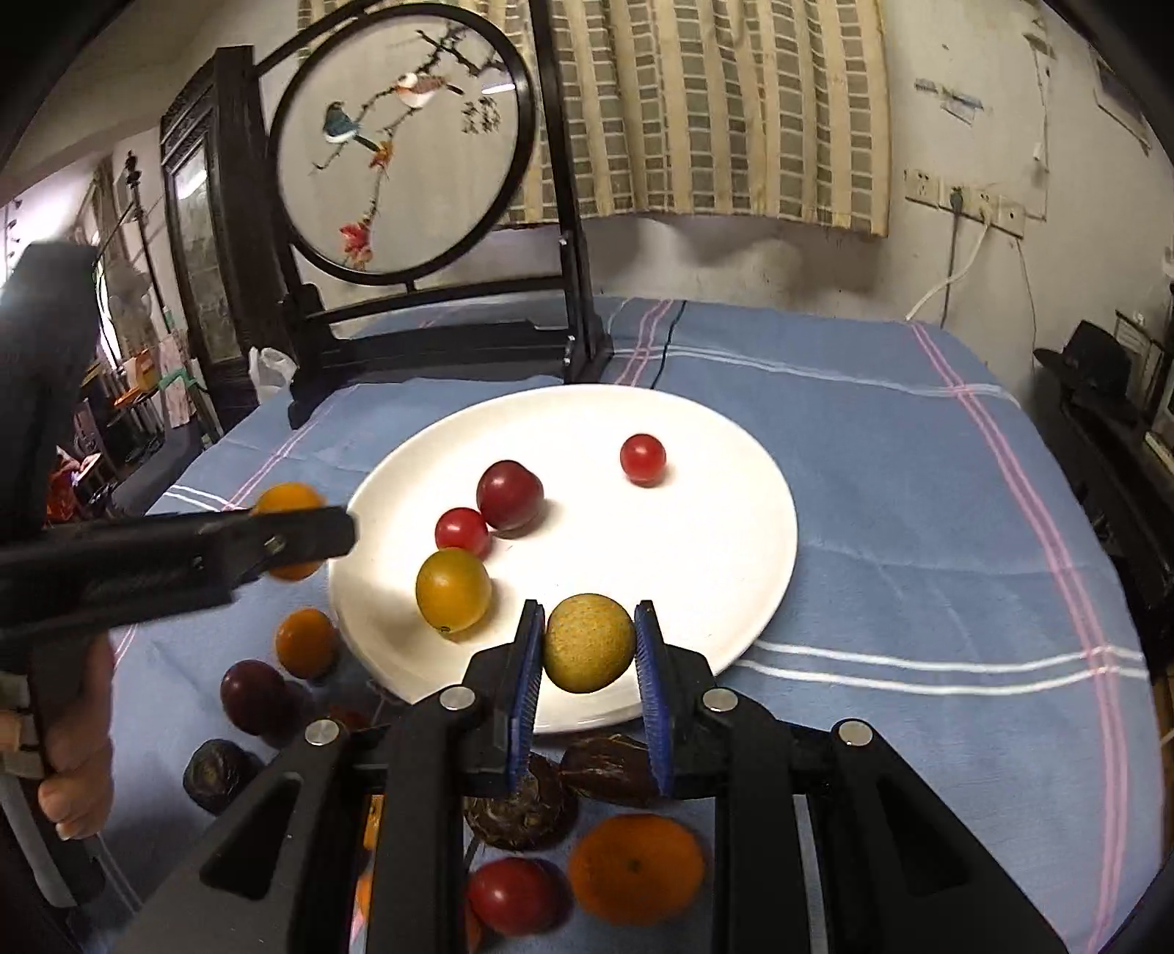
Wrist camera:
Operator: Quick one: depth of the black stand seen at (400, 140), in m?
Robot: 0.286
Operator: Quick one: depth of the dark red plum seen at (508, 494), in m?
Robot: 0.245
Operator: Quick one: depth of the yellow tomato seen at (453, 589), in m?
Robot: 0.195
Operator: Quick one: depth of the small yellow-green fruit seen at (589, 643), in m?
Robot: 0.109
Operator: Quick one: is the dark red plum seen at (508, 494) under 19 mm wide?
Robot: No
